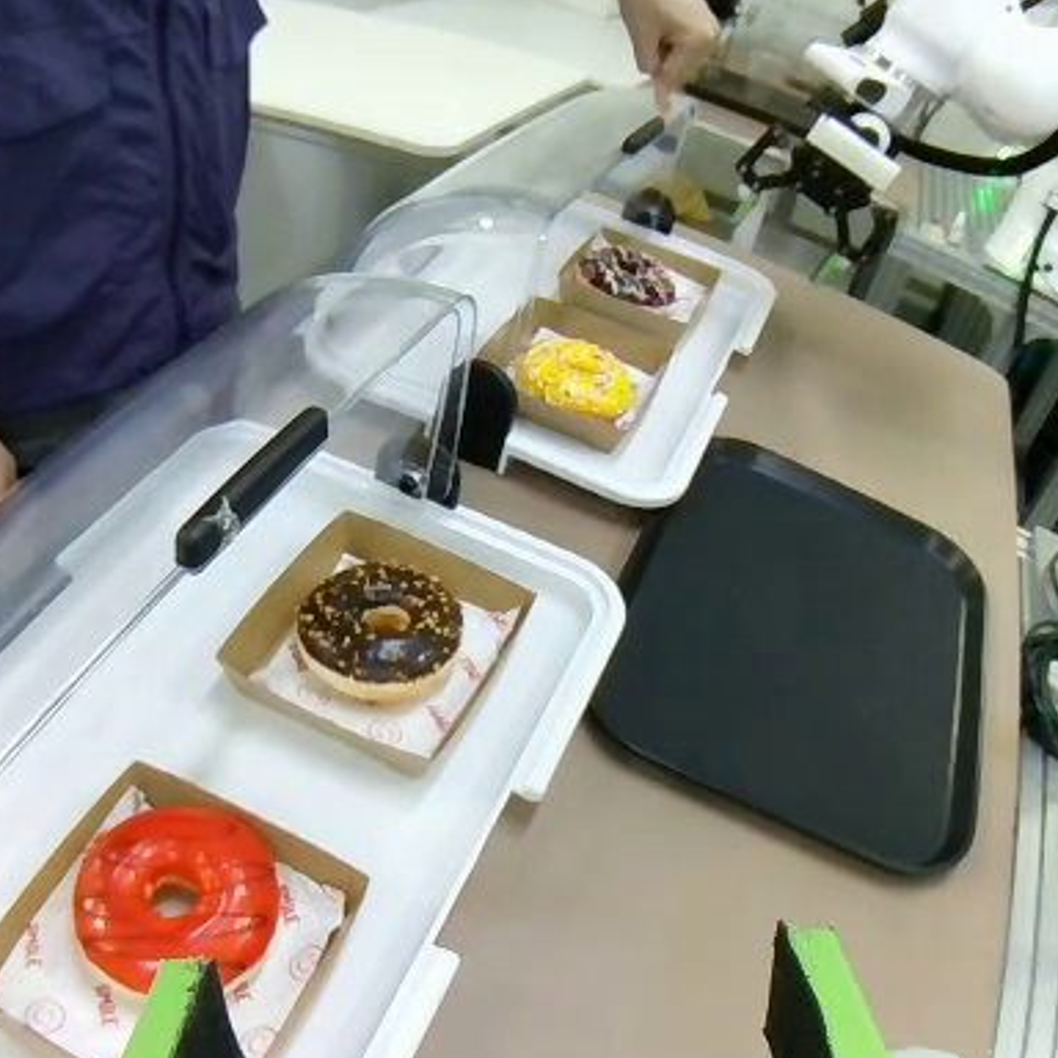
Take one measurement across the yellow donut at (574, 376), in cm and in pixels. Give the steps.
True span ≈ 9.1 cm
Edge pixels: (520, 359), (634, 392)
Span in the image = √((634 − 520)² + (392 − 359)²) = 119 px
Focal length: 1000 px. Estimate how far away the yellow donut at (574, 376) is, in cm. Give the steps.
Distance = focal length × true span ÷ span in the image = 1000 × 9.1 ÷ 119 = 76.5 cm
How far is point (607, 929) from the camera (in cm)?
48.4
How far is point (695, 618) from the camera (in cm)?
63.8
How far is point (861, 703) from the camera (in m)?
0.61
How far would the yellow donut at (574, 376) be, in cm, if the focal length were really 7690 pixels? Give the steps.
Distance = focal length × true span ÷ span in the image = 7690 × 9.1 ÷ 119 = 588.1 cm
